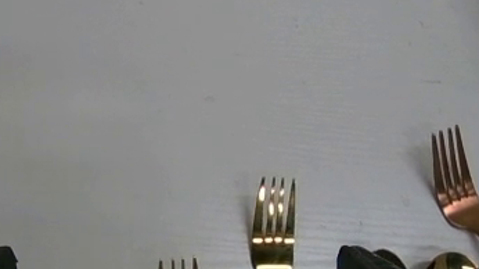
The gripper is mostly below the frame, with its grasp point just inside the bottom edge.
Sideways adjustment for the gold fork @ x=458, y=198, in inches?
Right by 6.4 in
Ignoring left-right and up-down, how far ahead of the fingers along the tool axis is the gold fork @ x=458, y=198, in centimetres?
11.9 cm
